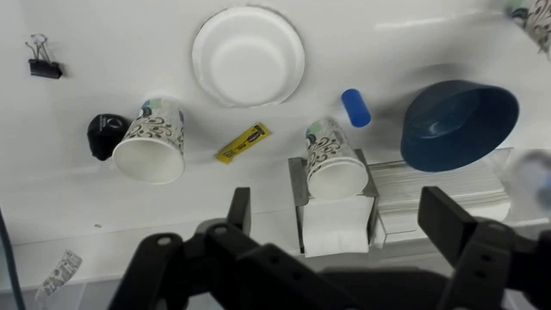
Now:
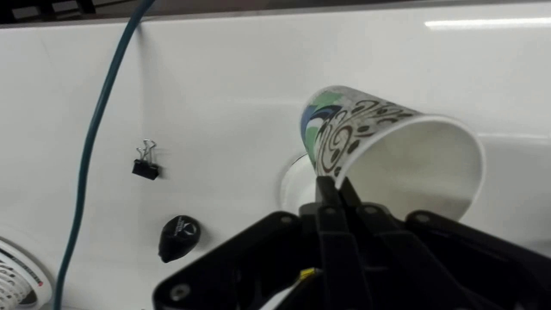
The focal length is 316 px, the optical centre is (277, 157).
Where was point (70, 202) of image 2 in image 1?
out of view
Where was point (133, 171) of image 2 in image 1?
[32, 73]
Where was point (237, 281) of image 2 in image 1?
on the gripper
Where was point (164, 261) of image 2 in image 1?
[101, 159]
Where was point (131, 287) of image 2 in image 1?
[75, 203]
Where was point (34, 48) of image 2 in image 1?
out of view
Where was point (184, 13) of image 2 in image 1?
out of view
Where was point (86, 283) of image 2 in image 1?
[25, 213]
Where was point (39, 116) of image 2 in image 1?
out of view
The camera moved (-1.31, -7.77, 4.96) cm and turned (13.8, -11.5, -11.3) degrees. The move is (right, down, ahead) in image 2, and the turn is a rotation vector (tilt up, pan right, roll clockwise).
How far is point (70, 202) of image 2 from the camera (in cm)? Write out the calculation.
In image 1: out of view, so can't triangulate
Depth ≈ 54.2 cm
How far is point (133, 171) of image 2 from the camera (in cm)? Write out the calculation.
In image 1: (32, 73)
Lens distortion: small
Corrected for the turn = (32, 73) rotated by (-13.8, 11.5, 11.3) degrees = (139, 122)
Disparity in y = 122 - 171 = -49 px
Pixels from centre = 122 - 157 = -35 px
Depth = (focal length · move down - pixels from centre · move ahead) / disparity = (316 · (-7.77) - (-35) · 4.96) / (-49) = (-2455.32 - (-173.6)) / (-49) = -2281.72 / (-49) = 46.6 cm
